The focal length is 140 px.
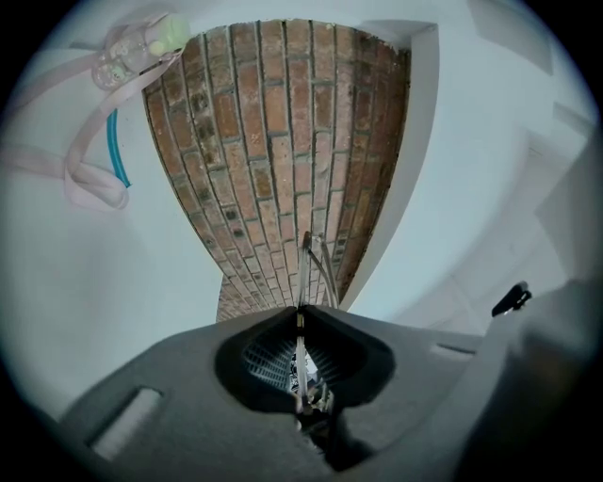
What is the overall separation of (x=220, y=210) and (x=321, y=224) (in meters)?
0.359

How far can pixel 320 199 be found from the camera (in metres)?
0.460

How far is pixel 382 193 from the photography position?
1.596ft

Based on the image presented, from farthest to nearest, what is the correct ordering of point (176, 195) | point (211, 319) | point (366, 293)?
1. point (366, 293)
2. point (211, 319)
3. point (176, 195)

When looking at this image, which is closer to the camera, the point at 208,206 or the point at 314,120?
the point at 314,120

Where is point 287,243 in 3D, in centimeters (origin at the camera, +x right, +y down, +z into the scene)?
(-5.3, 1.4, 56.6)

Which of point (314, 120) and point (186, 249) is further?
point (186, 249)

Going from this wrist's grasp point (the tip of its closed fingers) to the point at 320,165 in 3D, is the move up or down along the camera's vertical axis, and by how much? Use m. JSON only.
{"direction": "up", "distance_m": 0.270}

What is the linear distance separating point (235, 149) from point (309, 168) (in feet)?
0.680

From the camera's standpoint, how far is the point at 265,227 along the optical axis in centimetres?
48.9

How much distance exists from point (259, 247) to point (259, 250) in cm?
2.1

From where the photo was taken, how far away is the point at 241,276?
65.9 cm

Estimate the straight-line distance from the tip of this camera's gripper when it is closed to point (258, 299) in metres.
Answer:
0.884

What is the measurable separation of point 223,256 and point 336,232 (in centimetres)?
48.0

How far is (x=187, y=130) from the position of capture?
0.238 meters

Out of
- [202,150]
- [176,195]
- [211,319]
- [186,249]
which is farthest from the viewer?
[211,319]

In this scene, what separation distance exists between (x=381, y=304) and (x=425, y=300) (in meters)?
0.529

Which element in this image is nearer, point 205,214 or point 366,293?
point 205,214

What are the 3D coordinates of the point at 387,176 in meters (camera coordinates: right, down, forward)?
(0.310, -0.227, 0.440)

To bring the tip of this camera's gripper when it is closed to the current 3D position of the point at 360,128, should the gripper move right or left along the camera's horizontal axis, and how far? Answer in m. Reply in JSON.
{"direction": "right", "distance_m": 0.158}

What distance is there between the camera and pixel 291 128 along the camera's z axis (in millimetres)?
301

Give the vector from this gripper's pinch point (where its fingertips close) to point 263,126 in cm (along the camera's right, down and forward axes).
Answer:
(-9.9, -32.7, 17.4)

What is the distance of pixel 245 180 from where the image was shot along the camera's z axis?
1.199 feet

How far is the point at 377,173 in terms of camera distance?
0.428 metres

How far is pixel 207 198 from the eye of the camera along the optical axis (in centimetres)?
37.1

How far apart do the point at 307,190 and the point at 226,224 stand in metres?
0.290

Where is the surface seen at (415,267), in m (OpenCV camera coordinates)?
(0.625, 0.154, 0.652)
